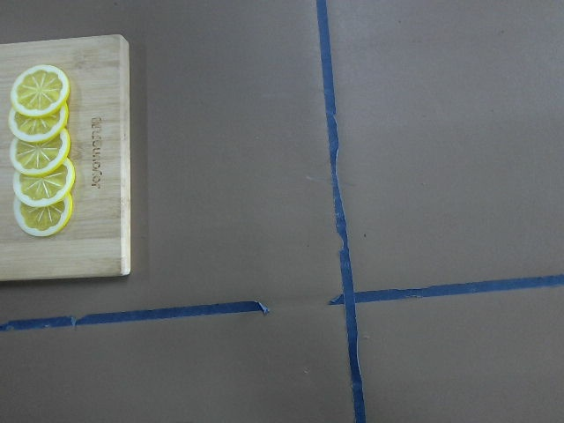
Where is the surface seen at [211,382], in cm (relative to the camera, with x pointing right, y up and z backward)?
(-6.8, -16.4, -38.7)

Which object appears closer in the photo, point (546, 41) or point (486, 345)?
point (486, 345)

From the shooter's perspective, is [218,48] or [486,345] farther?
[218,48]

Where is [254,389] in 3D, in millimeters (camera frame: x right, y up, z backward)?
(-27, -168, -384)

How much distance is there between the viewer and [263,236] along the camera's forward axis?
1.303 ft

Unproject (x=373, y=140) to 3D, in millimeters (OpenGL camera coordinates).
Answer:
(88, 68, -399)

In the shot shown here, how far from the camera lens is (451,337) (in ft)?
1.24

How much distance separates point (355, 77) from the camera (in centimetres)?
40.7

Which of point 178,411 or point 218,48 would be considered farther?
point 218,48

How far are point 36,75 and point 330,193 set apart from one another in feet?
1.03

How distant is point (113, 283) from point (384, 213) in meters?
0.27

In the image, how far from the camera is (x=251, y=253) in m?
0.40

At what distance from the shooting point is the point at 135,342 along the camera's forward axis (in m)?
0.40

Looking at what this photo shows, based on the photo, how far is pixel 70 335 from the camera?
400 mm

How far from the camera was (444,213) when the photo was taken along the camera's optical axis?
388 mm

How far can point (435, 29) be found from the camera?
0.41 meters

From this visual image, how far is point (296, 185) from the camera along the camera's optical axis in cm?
40.0

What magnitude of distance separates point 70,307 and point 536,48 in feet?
1.72

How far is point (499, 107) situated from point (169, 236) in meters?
0.35

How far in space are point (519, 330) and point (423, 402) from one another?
11.0 cm

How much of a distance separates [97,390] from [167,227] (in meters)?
0.17
